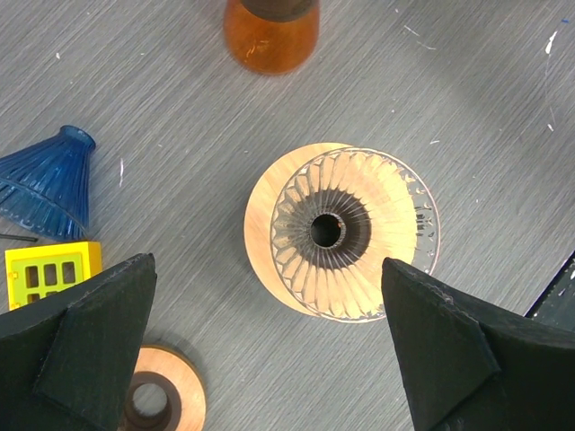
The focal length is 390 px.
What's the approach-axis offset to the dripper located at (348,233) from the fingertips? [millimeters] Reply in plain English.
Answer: The approach depth from the fingertips to the dripper located at (348,233) is about 85 millimetres.
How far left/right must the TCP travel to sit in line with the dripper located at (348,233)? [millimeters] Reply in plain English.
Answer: The left/right gap between the gripper fingers and the dripper located at (348,233) measures 55 millimetres to the right.
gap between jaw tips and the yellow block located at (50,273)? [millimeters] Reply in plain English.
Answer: The separation between the fingertips and the yellow block located at (50,273) measures 238 millimetres.
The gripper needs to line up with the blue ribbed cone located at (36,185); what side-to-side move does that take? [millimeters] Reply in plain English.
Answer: The left/right displacement of the blue ribbed cone located at (36,185) relative to the tool tip is 164 millimetres to the left.
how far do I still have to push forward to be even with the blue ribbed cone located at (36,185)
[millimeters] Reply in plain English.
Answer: The forward distance from the fingertips along the gripper's pointing direction to the blue ribbed cone located at (36,185) is 109 millimetres.
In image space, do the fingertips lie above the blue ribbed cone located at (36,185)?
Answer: No.
